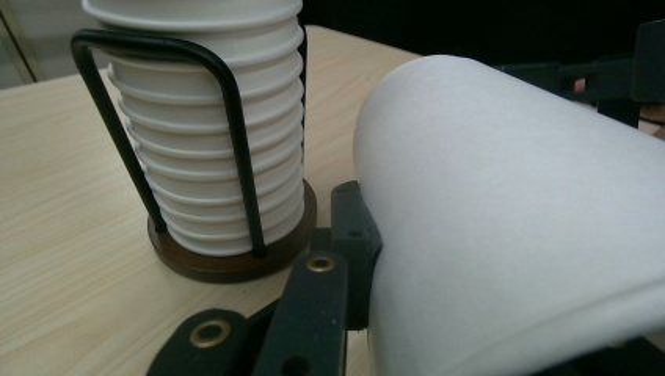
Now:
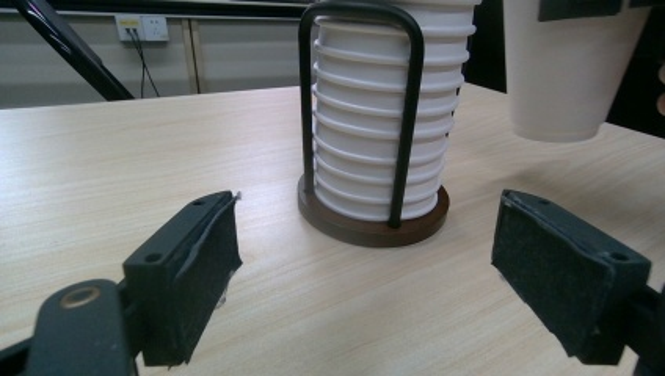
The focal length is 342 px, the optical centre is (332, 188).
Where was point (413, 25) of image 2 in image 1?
[215, 63]
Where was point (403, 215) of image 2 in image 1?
[267, 241]
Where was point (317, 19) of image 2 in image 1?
[97, 50]
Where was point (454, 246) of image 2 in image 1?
hidden
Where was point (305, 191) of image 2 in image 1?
[156, 231]
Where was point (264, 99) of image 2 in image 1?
hidden
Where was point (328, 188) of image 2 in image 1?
[178, 230]
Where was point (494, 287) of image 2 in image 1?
hidden
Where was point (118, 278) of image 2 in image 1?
out of view
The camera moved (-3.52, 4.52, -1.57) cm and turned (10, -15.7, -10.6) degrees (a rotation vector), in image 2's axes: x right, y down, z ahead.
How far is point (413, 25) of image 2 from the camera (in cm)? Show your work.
Match in image 1: (215, 63)
Lens distortion: small
Corrected for the turn = (215, 63) rotated by (-10, 15.7, 10.6) degrees = (333, 122)
Disparity in y = 122 - 25 = 97 px
Pixels from centre = 122 - 188 = -66 px
Depth = (focal length * move down - pixels from centre * move ahead) / disparity = (342 * 4.52 - (-66) * (-1.57)) / 97 = (1545.84 - 103.62) / 97 = 1442.22 / 97 = 14.9 cm
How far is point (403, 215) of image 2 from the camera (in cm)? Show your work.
Match in image 1: (267, 241)
Lens distortion: small
Corrected for the turn = (267, 241) rotated by (-10, 15.7, 10.6) degrees = (346, 298)
Disparity in y = 298 - 215 = 83 px
Pixels from centre = 298 - 188 = 110 px
Depth = (focal length * move down - pixels from centre * move ahead) / disparity = (342 * 4.52 - 110 * (-1.57)) / 83 = (1545.84 - (-172.7)) / 83 = 1718.54 / 83 = 20.7 cm
